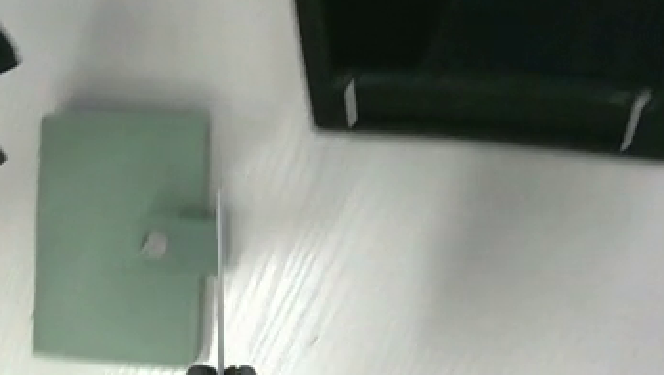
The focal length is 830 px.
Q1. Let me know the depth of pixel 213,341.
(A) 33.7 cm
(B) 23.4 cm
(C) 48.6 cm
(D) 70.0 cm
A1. A

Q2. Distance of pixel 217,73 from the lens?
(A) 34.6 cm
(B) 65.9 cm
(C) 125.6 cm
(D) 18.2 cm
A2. A

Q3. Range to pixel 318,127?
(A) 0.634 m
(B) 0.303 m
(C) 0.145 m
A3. B

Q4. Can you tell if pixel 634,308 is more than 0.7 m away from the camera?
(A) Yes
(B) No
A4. B

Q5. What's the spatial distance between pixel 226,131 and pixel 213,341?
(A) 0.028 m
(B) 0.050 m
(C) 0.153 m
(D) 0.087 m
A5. D

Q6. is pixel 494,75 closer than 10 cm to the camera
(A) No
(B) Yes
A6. A

